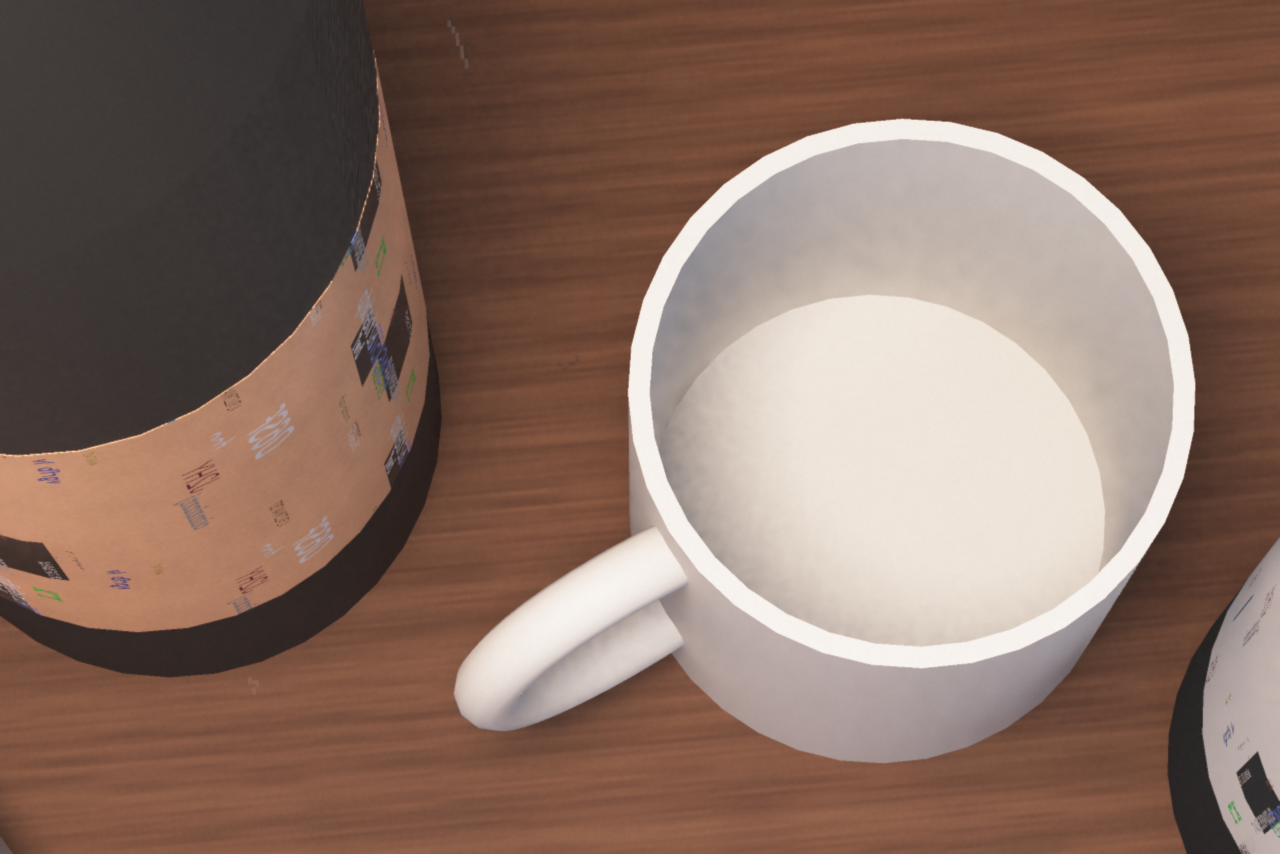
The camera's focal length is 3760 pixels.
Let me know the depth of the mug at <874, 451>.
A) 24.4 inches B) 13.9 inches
A)
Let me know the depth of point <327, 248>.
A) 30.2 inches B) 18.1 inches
B)
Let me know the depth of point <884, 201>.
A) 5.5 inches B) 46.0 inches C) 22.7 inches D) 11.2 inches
C)
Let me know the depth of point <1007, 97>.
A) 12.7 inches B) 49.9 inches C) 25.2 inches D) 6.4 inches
C)
